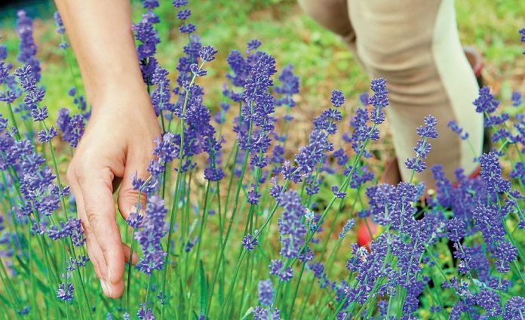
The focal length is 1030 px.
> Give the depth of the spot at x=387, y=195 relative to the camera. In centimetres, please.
about 91.1 centimetres
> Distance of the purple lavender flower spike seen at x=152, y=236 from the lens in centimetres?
about 82.5 centimetres
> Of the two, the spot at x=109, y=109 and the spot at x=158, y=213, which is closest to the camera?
the spot at x=158, y=213
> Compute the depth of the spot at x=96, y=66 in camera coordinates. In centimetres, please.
about 110.4 centimetres
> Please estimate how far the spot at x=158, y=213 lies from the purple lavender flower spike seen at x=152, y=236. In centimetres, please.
about 2.4 centimetres
